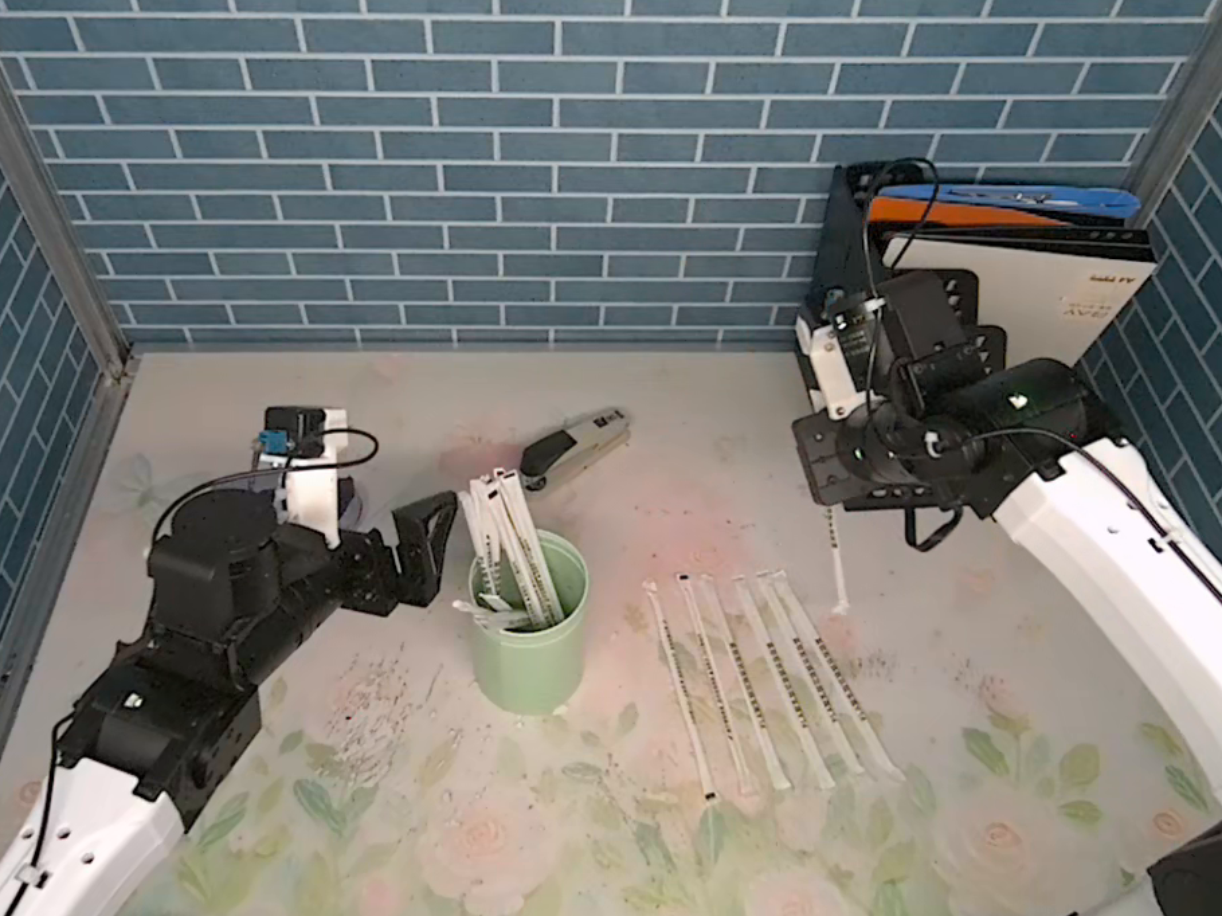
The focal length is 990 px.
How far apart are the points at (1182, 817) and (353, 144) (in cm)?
102.3
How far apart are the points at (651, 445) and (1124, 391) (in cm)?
55.0
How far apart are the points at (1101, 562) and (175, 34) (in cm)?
90.9
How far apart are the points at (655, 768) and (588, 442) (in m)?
0.365
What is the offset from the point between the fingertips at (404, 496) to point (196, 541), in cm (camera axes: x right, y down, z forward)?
-8.3, 1.2, -20.6
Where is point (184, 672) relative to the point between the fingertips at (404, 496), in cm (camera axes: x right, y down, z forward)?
-10.0, 9.0, -18.0
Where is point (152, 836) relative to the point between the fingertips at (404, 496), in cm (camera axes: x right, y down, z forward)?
-9.1, 15.6, -24.6
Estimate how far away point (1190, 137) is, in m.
1.017
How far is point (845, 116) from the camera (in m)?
1.028
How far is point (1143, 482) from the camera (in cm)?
49.9
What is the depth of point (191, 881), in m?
0.839
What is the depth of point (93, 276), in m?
1.175
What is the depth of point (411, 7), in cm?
93.8
